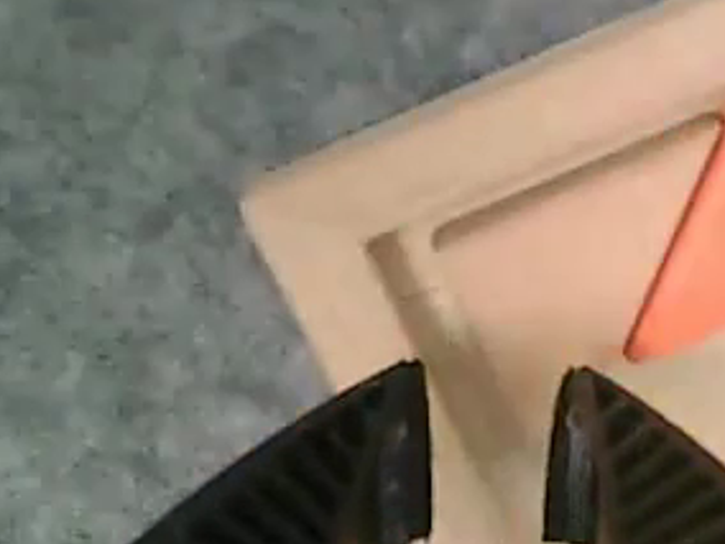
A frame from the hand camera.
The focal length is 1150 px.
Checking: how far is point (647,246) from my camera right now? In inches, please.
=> approximately 5.2 in
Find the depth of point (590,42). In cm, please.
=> approximately 12.1 cm
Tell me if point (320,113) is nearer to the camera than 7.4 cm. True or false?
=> false
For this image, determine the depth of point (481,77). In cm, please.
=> approximately 12.7 cm
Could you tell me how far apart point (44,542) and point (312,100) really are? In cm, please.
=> approximately 6.5 cm
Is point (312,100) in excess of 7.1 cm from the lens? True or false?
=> true
